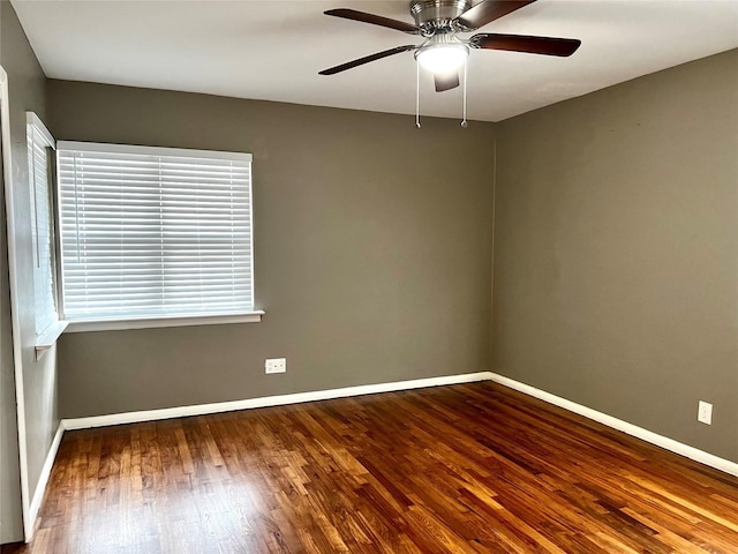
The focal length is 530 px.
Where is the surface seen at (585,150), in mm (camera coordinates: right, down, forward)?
(1612, -942, 3938)

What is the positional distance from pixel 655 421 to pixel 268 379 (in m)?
2.80

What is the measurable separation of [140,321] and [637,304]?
136 inches

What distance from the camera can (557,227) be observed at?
4230mm

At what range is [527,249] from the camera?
179 inches

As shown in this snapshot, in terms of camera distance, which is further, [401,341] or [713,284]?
[401,341]

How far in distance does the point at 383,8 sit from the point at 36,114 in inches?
80.3

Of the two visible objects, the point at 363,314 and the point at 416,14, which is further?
the point at 363,314

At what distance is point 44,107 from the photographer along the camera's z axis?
3340 mm

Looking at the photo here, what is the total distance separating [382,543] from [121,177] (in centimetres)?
294

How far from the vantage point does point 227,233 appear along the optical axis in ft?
13.2

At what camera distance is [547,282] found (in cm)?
436

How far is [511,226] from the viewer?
473 centimetres

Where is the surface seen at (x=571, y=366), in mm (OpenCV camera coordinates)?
(1584, 700, 4133)

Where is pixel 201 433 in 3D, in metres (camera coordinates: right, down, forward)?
(-1.16, 1.08, 3.64)

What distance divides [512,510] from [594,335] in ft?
5.83

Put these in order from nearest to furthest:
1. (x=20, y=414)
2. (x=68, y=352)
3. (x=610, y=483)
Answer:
(x=20, y=414)
(x=610, y=483)
(x=68, y=352)

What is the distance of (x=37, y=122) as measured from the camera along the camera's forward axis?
288cm

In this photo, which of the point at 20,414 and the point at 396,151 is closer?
the point at 20,414

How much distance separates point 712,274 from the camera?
10.2ft

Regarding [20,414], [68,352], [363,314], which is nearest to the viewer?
[20,414]

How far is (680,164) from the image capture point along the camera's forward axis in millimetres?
3264

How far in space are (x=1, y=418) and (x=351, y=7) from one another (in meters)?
2.31
